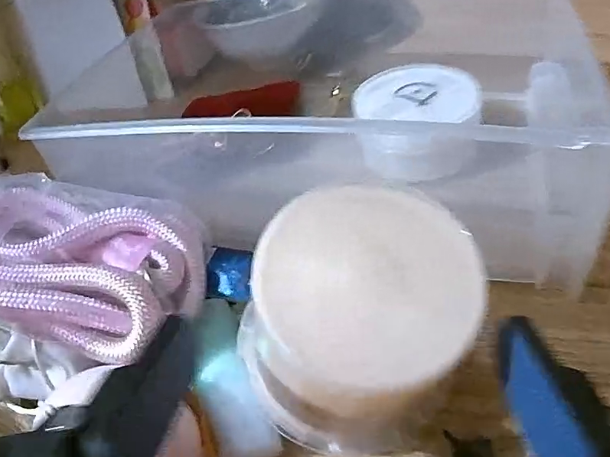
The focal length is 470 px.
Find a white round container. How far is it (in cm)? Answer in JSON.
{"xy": [370, 282], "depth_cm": 10.4}
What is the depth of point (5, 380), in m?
0.147
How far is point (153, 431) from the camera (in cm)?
8.2
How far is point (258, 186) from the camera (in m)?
0.182
